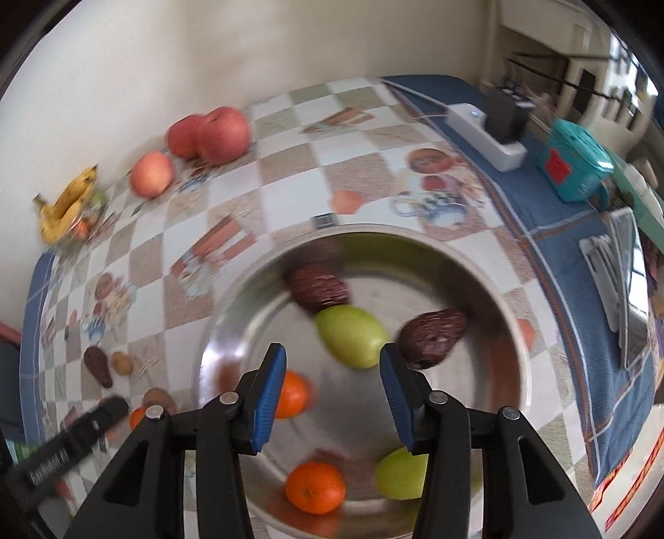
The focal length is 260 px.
What distance separates the spot at (x=257, y=154) from the camera? Round it. Say it as you would aloud. -> twenty-nine centimetres
Compute the depth of the spot at (x=289, y=198) in camera coordinates. Round it. Say it as you would aloud. -> twenty-four centimetres
How far is it from the spot at (x=125, y=373) over to the spot at (x=467, y=225)? Round it. Say it as you would aloud. -> thirty-seven centimetres
Let me know whether the spot at (x=187, y=292) is farther from the camera than 52 centimetres. -> nope
Judge whether the spot at (x=467, y=225) lies more than 40 centimetres away from the camera. -> nope
farther from camera: the spot at (x=413, y=220) than the spot at (x=230, y=190)? -> nope
If you measured straight from the spot at (x=257, y=154) to the spot at (x=230, y=190) with a ruler, what would you get? Round it. Say it as you would aloud. -> seven centimetres
Next, the distance between the spot at (x=413, y=220) and the spot at (x=187, y=292). Round it. Say it as you would aloud. -> twenty-three centimetres
